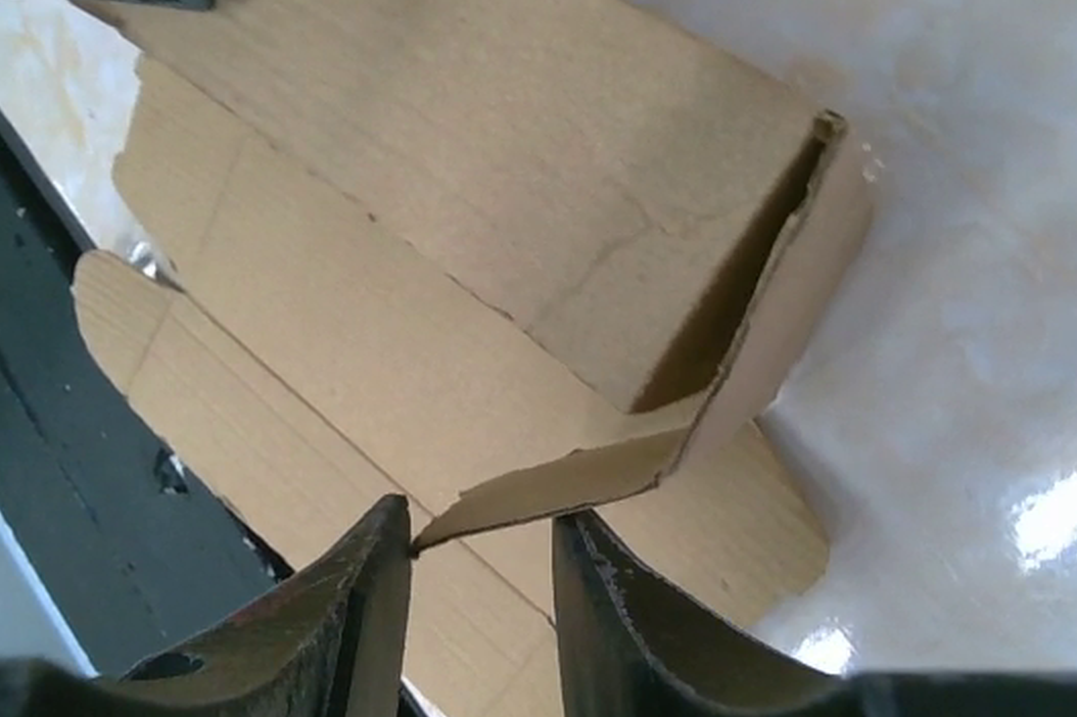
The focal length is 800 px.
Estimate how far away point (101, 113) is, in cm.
29.6
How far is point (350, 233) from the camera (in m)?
0.246
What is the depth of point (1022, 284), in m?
0.167
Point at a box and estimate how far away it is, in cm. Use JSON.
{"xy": [413, 109], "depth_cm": 13.0}
